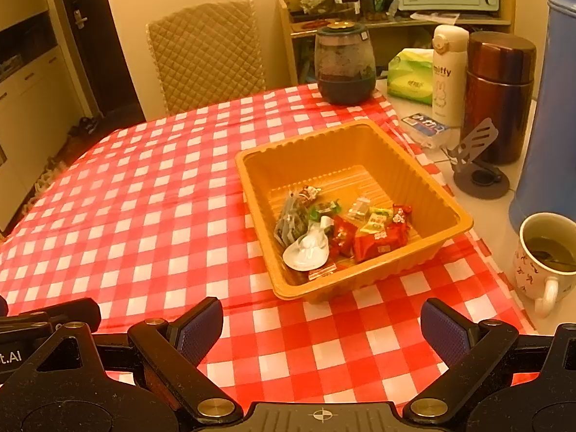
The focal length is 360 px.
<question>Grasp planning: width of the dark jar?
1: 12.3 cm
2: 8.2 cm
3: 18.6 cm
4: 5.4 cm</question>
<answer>1</answer>
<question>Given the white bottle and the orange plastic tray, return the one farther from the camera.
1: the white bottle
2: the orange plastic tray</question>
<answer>1</answer>
